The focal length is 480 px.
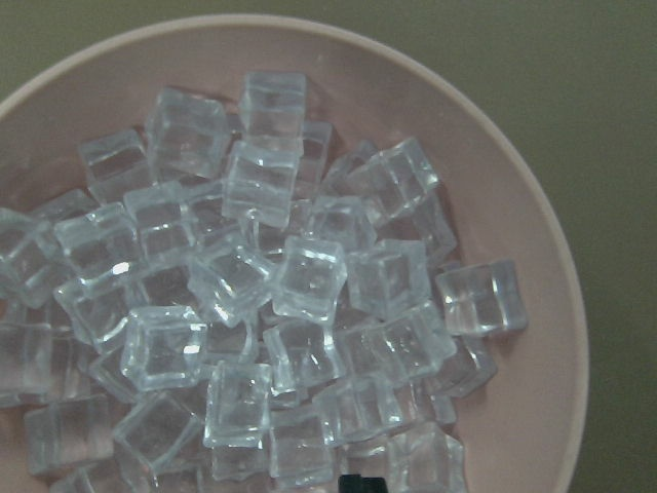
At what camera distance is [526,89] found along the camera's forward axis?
0.25 metres

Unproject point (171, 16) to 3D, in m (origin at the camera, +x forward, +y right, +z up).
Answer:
(0.244, -0.080, 0.119)

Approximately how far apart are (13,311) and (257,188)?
0.299 feet

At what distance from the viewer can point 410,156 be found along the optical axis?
0.17 m

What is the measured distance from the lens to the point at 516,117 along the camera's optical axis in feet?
0.82

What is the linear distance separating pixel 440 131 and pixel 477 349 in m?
0.08

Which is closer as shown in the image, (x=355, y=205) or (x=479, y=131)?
(x=479, y=131)

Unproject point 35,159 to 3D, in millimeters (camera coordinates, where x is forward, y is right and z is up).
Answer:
(159, -98, 30)

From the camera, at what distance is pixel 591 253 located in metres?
0.25

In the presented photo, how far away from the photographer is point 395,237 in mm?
181

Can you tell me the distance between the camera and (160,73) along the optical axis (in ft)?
0.52

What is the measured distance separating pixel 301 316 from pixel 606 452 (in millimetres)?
179

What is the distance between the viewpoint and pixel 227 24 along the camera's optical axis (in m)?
0.14

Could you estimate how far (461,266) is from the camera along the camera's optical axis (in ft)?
0.61

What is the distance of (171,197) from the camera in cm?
17.1

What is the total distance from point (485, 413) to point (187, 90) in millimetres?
160

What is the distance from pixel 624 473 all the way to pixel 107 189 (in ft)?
0.89

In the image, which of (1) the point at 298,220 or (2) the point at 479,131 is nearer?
(2) the point at 479,131

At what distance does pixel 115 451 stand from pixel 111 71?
0.431ft

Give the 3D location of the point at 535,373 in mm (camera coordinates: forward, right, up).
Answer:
(164, 71, -43)
